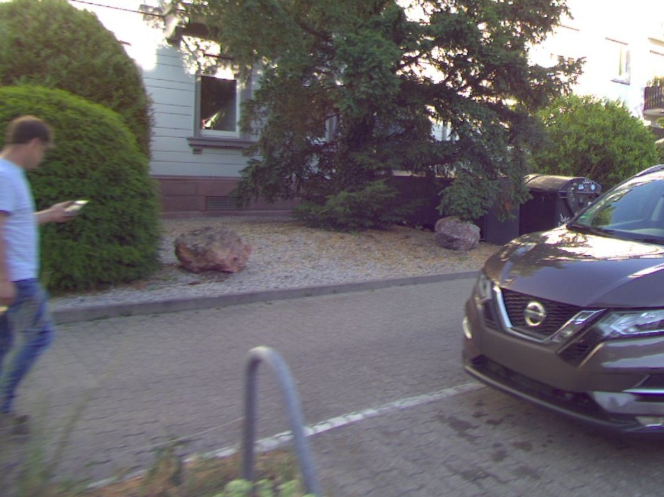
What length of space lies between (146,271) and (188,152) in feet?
22.6

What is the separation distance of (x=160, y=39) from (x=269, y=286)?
8.21 meters

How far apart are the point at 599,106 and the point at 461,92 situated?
6572 millimetres

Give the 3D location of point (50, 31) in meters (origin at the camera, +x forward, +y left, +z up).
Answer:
(9.45, 3.93, 2.97)

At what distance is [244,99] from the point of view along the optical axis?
9.52m

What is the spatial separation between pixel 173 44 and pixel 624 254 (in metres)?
12.3

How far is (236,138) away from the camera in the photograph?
47.8 ft

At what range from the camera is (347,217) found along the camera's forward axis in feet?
35.4

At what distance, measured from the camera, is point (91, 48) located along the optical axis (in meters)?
9.64

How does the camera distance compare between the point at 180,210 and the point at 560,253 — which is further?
the point at 180,210

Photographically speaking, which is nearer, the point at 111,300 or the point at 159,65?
the point at 111,300

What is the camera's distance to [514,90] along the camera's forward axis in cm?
1141

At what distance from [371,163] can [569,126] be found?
7.00 metres

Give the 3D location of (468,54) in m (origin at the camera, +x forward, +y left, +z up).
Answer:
(8.95, -1.99, 2.74)

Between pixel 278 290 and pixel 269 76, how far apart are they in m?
4.73

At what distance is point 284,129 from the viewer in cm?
972

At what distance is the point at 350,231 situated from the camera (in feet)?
35.4

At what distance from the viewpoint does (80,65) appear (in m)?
9.73

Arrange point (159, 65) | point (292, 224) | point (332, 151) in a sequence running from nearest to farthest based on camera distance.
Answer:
point (292, 224) < point (332, 151) < point (159, 65)

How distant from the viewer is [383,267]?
28.7 feet

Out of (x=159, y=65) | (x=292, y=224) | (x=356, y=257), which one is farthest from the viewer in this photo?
(x=159, y=65)

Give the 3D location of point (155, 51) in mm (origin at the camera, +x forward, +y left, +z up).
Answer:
(13635, 3623, 3963)

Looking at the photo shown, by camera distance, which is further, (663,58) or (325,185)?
(663,58)
